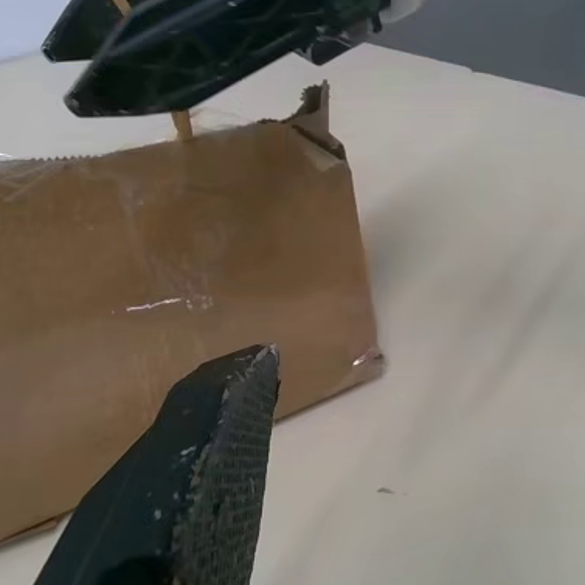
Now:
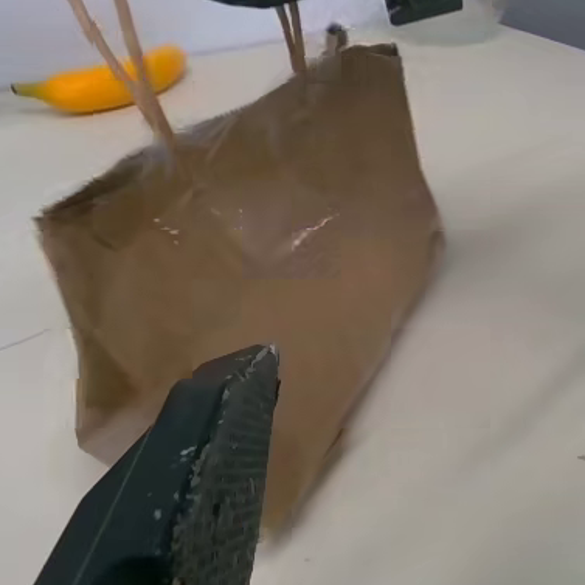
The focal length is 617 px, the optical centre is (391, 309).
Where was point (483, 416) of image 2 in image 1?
[277, 464]
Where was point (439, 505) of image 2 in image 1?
hidden
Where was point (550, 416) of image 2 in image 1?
[347, 449]
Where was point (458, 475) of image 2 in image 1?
hidden
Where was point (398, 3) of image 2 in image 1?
moved
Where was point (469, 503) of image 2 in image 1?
[266, 570]
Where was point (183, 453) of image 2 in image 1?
on the gripper
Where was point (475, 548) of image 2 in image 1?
out of view
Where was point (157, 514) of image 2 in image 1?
on the gripper
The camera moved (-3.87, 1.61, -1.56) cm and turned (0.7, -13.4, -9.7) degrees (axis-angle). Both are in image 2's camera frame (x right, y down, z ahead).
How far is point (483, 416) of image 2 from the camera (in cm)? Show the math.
Same point in image 1: (277, 464)
Lens distortion: small
Corrected for the turn = (277, 464) rotated by (-0.7, 13.4, 9.7) degrees = (397, 460)
Parallax in x = 397 - 483 = -86 px
Pixels from centre = 397 - 391 = 6 px
Depth = (focal length × move right - pixels from centre × move ahead) / parallax = (617 × (-3.87) - 6 × (-1.56)) / (-86) = (-2387.79 - (-9.36)) / (-86) = -2378.43 / (-86) = 27.7 cm
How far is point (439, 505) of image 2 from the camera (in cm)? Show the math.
Same point in image 1: hidden, so can't triangulate
Estimated depth ≈ 23.9 cm
